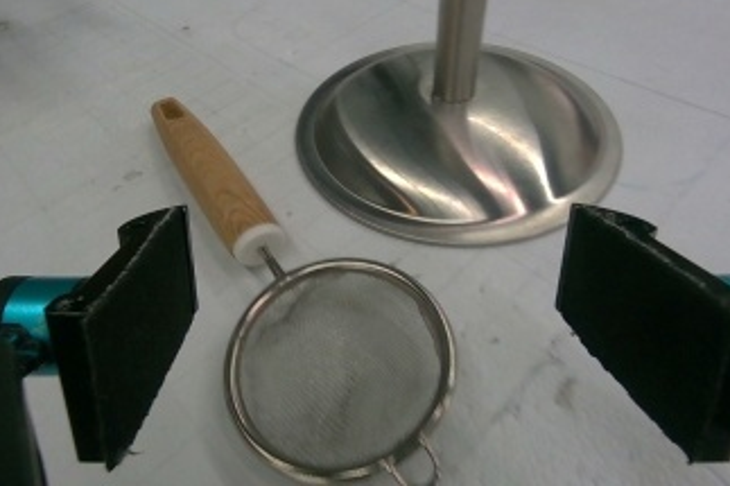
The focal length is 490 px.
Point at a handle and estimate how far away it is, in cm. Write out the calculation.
Location: (215, 181)
Endpoints: (192, 194), (235, 165)
Apparent size = sqrt((235 - 192)^2 + (194 - 165)^2) = 52 px
Physical size: about 2.1 cm
Depth = focal length * physical size / apparent size = 490 * 2.1 / 52 = 19.8 cm
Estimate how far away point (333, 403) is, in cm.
15.0
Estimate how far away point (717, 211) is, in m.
0.183
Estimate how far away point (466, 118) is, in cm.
21.8
